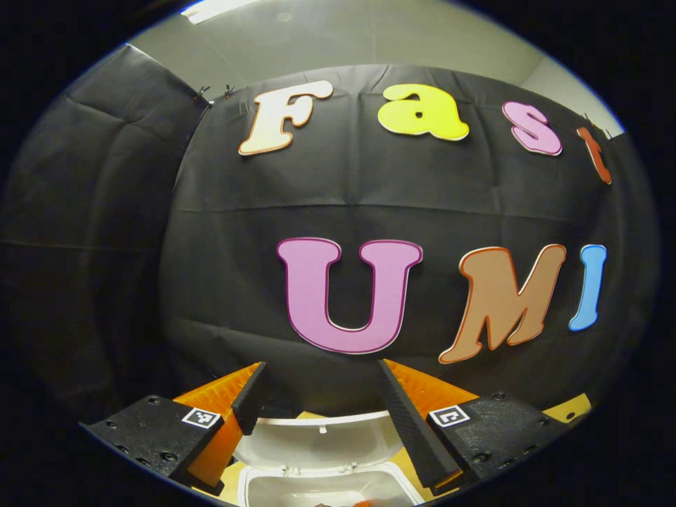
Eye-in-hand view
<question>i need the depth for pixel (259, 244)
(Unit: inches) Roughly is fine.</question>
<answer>20 inches</answer>
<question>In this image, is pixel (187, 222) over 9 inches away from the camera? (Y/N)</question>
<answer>Y</answer>
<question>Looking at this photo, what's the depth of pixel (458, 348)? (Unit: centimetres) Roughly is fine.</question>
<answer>40 centimetres</answer>
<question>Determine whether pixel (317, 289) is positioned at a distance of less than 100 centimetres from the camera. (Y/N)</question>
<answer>Y</answer>
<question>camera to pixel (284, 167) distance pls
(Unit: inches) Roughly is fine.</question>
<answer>19 inches</answer>
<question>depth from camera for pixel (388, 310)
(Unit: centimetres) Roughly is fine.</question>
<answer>44 centimetres</answer>
